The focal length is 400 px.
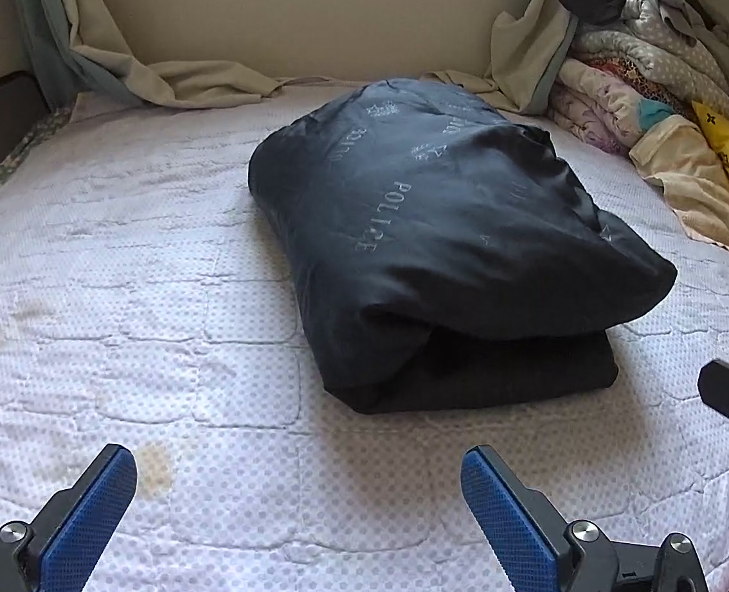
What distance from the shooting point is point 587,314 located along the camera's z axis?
21.5 cm

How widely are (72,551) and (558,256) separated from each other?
235 millimetres

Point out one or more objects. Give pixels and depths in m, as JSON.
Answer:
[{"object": "thick bundle mid-bed", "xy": [51, 299], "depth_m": 0.285}]

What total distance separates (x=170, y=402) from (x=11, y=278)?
28.8cm

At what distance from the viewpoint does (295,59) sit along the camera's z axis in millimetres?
902

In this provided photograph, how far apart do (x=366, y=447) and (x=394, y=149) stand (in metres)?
0.187

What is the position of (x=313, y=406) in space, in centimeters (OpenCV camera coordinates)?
(-3.0, 6.7, 23.4)

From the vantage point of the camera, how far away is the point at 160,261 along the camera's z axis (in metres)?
0.336

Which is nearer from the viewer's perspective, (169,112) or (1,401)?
(1,401)

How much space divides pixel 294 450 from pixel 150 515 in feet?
0.295

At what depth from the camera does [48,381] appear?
21.7 centimetres

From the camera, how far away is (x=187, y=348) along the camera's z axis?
0.852ft

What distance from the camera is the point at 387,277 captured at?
0.191 m

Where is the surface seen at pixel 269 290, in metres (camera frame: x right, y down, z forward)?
(-0.076, -0.005, 0.313)

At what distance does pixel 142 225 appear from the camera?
1.272 ft

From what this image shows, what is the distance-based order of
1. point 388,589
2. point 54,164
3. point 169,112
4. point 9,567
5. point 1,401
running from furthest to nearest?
point 169,112 → point 54,164 → point 1,401 → point 388,589 → point 9,567

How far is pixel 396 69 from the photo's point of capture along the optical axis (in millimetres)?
966

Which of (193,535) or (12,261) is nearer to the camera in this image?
(193,535)
